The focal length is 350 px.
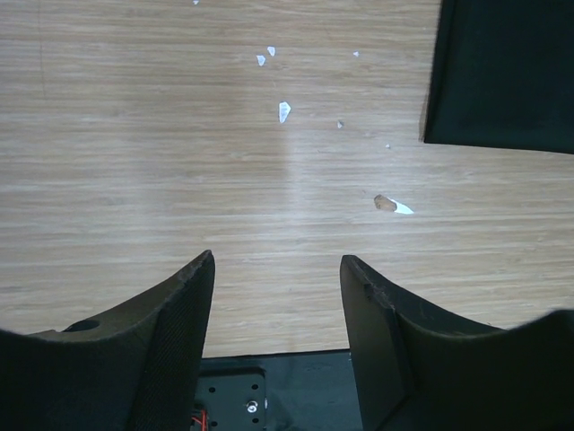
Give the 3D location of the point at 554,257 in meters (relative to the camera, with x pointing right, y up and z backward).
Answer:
(0.263, -0.039, -0.343)

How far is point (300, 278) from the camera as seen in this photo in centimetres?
31.9

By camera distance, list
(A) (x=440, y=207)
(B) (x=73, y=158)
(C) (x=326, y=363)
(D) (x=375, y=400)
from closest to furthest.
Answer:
1. (D) (x=375, y=400)
2. (B) (x=73, y=158)
3. (A) (x=440, y=207)
4. (C) (x=326, y=363)

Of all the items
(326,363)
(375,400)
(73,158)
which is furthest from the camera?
(326,363)

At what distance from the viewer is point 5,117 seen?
25.7cm

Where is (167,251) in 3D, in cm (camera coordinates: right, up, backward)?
(-10.2, -2.9, -29.8)

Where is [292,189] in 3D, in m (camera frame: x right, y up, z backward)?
(0.004, 0.024, -0.295)

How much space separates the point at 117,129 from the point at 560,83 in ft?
1.165

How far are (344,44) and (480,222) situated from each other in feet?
0.654

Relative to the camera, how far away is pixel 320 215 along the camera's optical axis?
30.4cm

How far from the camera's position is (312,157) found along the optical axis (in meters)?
0.290

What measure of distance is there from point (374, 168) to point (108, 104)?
216 millimetres

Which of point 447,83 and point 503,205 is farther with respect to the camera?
point 503,205

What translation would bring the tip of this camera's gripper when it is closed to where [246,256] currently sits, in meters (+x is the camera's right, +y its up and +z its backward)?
(-0.033, -0.016, -0.158)

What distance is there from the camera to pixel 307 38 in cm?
26.5

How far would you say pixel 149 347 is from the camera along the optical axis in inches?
2.96

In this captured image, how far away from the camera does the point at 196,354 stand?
0.117m

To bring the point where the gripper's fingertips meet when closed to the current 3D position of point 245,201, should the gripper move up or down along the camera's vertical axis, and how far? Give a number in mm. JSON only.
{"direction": "up", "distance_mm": 31}

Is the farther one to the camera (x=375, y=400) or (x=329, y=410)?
(x=329, y=410)

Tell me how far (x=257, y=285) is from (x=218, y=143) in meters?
0.129

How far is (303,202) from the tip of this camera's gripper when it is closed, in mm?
154

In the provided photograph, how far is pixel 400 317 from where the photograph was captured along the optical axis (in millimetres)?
81

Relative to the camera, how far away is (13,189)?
0.889ft

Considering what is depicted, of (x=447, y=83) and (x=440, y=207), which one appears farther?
(x=440, y=207)

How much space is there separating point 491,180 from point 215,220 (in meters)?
0.246

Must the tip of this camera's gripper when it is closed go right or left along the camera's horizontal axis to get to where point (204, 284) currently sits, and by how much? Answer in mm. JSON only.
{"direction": "left", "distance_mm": 27}

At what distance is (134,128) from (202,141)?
5.2 centimetres
